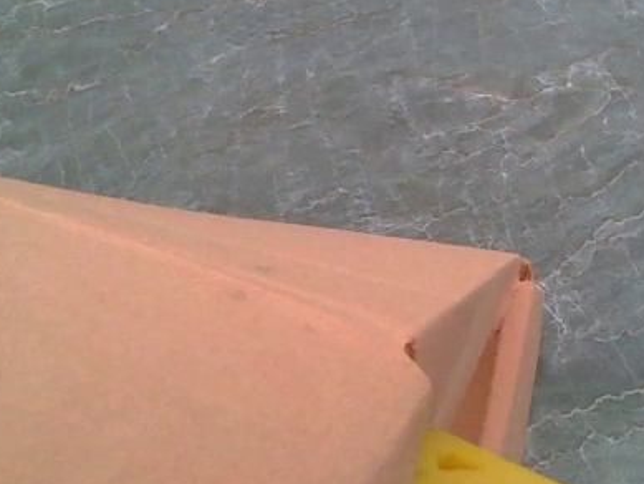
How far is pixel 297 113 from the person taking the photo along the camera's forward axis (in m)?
0.252

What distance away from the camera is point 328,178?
0.766 feet

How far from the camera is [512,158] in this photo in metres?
0.215

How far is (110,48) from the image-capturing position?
11.85 inches

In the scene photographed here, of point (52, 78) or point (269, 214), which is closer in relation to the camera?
point (269, 214)

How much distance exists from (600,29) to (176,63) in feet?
0.573

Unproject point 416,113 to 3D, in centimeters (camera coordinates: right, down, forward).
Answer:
(3.5, -4.7, 23.5)

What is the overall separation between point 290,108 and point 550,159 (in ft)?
0.334

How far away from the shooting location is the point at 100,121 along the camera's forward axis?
11.06 inches

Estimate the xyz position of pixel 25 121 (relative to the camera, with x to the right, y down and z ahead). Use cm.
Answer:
(-12.7, -5.2, 29.4)

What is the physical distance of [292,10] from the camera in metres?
0.279

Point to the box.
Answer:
(120, 406)

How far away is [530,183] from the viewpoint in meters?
0.209

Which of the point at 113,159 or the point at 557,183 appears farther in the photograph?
the point at 113,159

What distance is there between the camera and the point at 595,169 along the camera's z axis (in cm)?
20.4

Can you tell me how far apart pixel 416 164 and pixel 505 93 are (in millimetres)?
43

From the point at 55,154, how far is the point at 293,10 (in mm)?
116

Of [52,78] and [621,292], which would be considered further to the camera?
[52,78]
